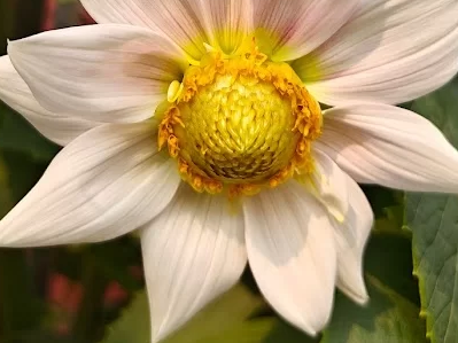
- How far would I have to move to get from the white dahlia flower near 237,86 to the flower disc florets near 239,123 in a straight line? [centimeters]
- 0.7 cm
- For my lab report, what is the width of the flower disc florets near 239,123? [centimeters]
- 2.8 cm
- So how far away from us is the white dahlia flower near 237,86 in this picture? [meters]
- 0.201 m
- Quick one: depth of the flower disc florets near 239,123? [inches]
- 7.7 in
